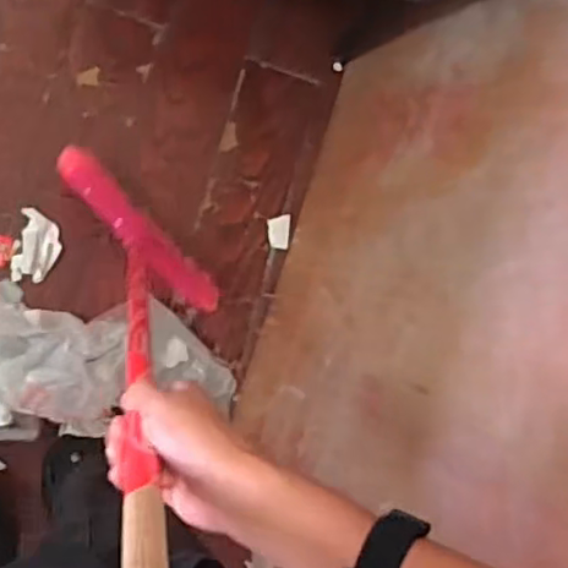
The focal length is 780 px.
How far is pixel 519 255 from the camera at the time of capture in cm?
86.9

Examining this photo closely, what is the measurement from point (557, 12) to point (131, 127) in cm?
68.1

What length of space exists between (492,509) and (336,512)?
37.0 centimetres

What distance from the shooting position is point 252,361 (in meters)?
1.40

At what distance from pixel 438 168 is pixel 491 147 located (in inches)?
3.76

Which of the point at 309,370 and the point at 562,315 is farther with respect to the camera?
the point at 309,370

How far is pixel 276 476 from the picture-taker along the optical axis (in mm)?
457

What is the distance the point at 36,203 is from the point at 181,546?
2.762 feet

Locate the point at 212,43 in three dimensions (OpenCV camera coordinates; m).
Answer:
(-0.132, -0.444, 1.410)

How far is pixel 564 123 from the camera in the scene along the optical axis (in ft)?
2.88

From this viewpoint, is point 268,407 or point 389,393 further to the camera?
point 268,407

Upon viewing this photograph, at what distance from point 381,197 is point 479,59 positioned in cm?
23.3

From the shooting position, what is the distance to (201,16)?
1.38 meters

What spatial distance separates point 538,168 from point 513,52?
0.20 m

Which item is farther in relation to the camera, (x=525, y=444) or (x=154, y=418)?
(x=525, y=444)

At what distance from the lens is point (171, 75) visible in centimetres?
134.3

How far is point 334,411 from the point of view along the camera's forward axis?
1107 mm

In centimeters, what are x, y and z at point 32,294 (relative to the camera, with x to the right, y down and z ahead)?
(-41.6, 1.8, 125.7)

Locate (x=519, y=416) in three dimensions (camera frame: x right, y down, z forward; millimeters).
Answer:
(215, 122, 784)

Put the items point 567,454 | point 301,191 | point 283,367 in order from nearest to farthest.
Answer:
1. point 567,454
2. point 283,367
3. point 301,191

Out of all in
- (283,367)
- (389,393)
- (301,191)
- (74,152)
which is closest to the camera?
(389,393)

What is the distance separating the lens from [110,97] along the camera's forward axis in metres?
1.29

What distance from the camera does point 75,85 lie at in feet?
4.22
